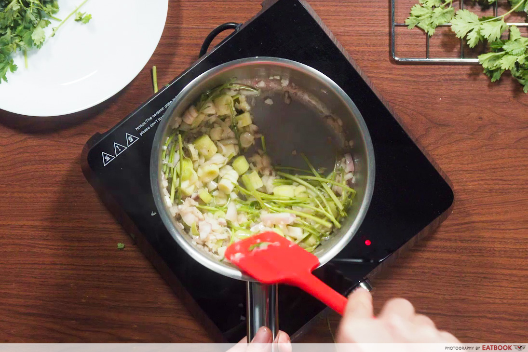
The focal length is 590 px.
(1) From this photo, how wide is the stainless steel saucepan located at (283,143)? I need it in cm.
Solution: 20.6 centimeters wide.
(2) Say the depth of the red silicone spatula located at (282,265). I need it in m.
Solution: I'd estimate 0.519 meters.
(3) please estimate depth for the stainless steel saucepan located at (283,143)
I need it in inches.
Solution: Close to 23.4 inches.
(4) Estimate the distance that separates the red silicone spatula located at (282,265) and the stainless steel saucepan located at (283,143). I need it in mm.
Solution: Estimated: 135 millimeters.
